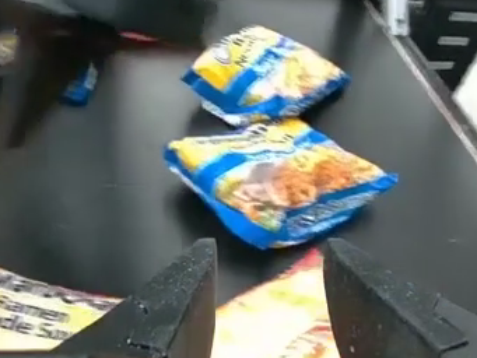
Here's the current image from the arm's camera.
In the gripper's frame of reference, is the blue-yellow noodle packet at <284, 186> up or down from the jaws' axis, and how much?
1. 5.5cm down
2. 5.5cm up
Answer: 1.
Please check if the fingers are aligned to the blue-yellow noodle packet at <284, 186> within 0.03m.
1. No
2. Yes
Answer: 1.
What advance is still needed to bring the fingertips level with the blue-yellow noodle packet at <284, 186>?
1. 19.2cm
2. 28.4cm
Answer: 1.
